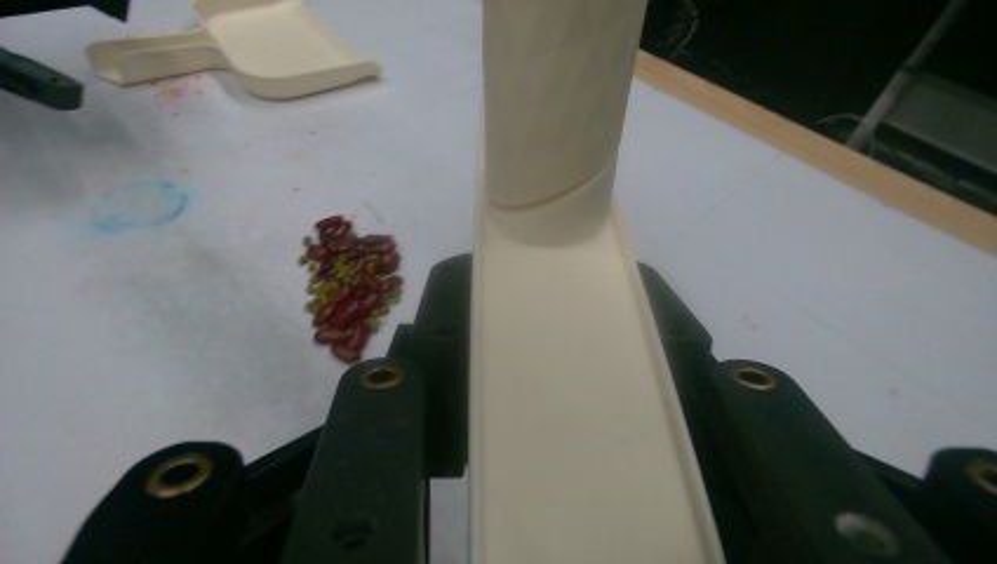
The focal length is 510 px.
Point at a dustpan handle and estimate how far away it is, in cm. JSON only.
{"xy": [144, 59], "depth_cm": 36.9}
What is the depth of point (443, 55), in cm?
45.3
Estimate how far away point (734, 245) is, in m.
0.318
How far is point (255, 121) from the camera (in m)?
0.359
